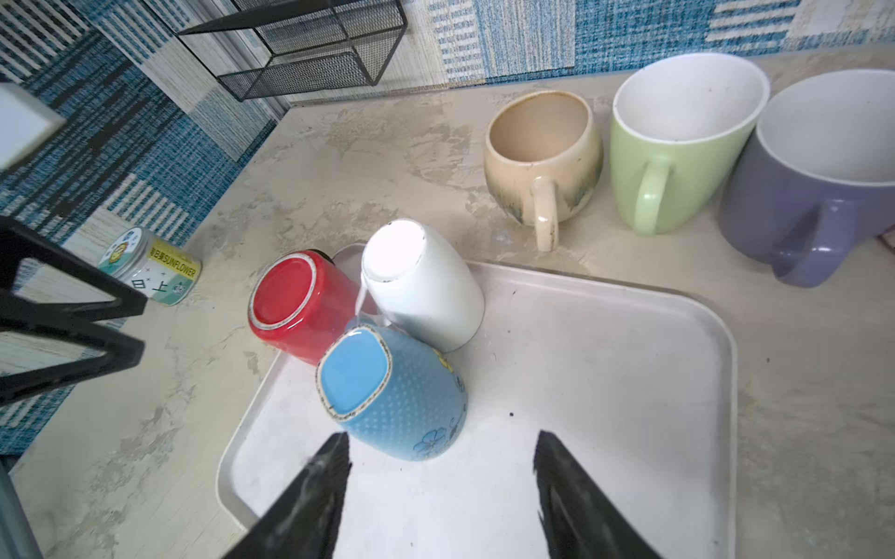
In this wrist-cam shot, is the blue mug at (392, 397) right of the fingers?
Nope.
